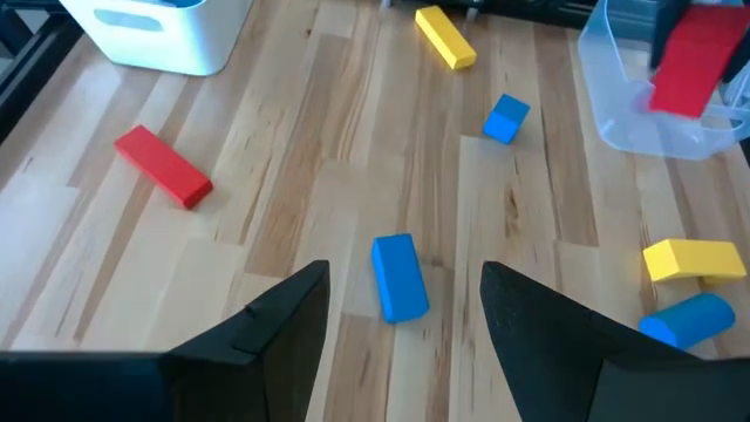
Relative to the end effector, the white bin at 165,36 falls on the left.
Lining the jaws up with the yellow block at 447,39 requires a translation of 6.7 cm right and 9.6 cm up.
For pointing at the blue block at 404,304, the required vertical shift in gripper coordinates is down.
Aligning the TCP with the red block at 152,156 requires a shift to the left.
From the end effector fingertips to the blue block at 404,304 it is 16.9 cm.
